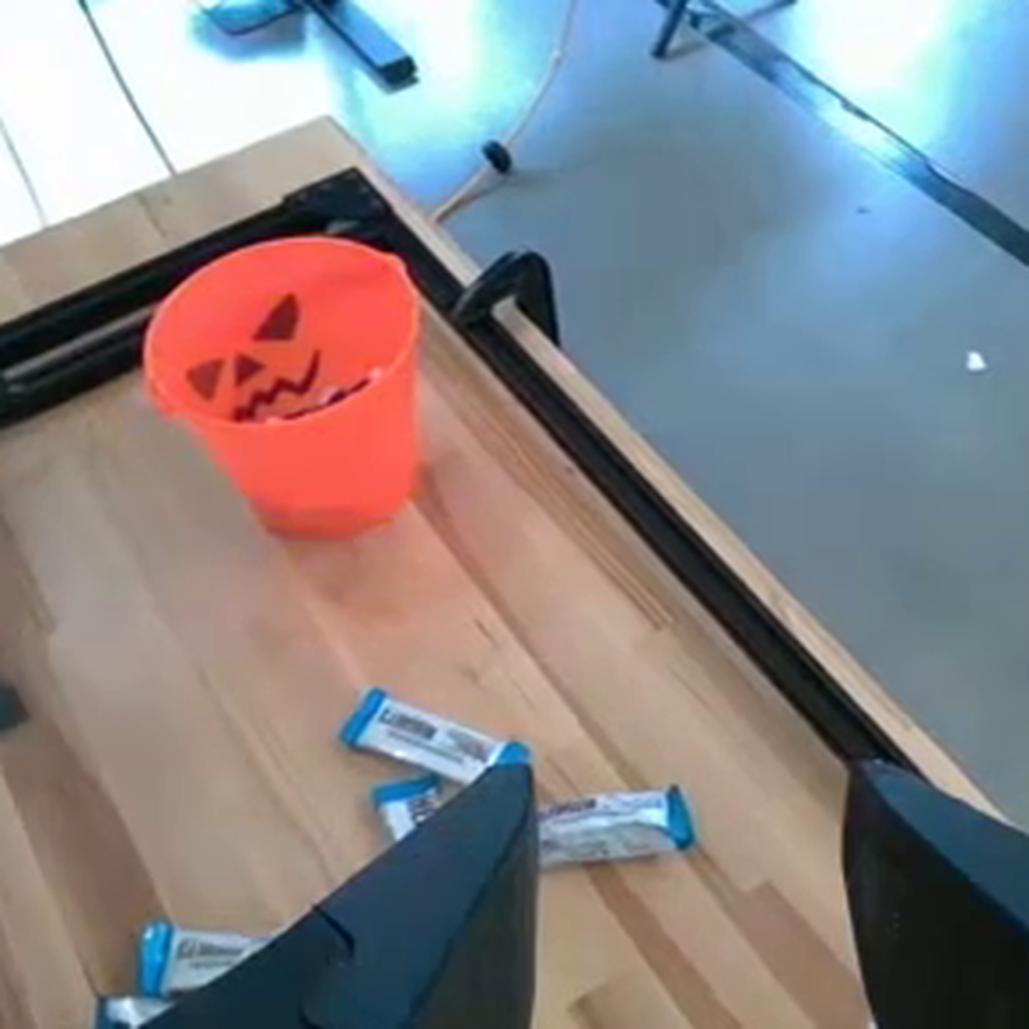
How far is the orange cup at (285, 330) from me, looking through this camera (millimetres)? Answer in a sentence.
The estimated depth of the orange cup at (285, 330) from the camera is 683 millimetres.
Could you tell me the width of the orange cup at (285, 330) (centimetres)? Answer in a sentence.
The estimated width of the orange cup at (285, 330) is 14.1 centimetres.
